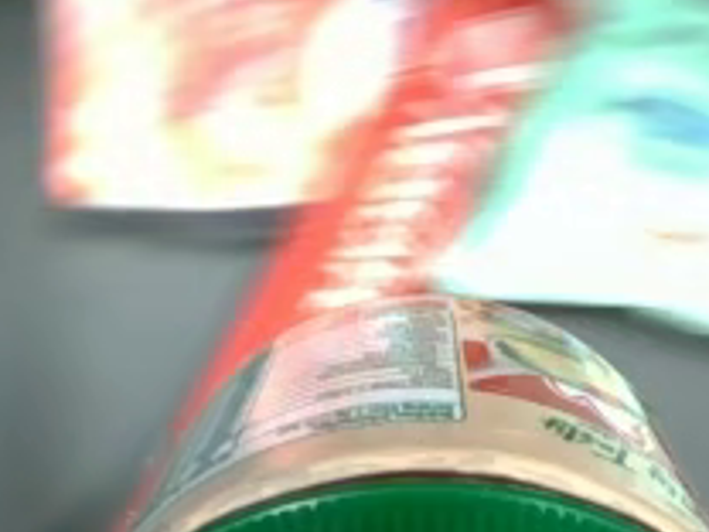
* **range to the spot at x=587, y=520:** 0.075m
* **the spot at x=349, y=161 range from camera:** 0.218m
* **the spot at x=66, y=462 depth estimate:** 0.234m
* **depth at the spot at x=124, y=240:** 0.235m
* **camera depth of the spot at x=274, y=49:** 0.215m
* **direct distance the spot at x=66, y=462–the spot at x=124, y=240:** 0.048m
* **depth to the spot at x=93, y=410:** 0.235m
